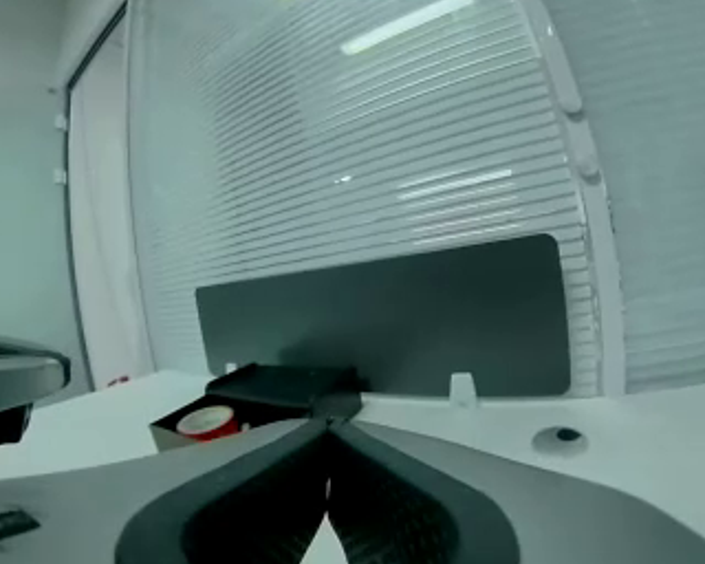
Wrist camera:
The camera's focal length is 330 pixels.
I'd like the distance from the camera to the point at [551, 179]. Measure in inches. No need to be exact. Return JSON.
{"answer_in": 17}
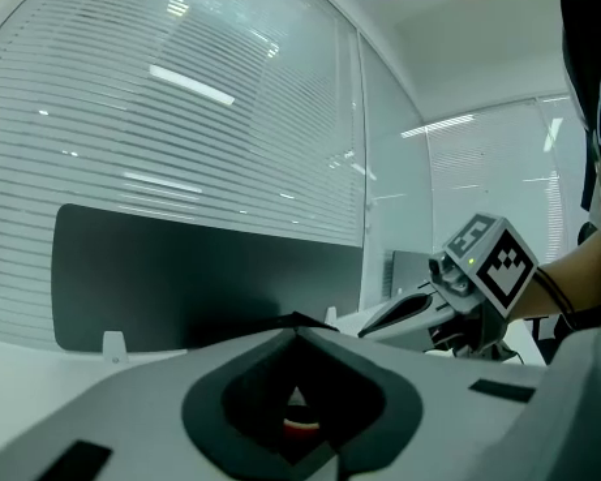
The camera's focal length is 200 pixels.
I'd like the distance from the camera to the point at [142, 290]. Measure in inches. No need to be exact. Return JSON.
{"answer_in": 11}
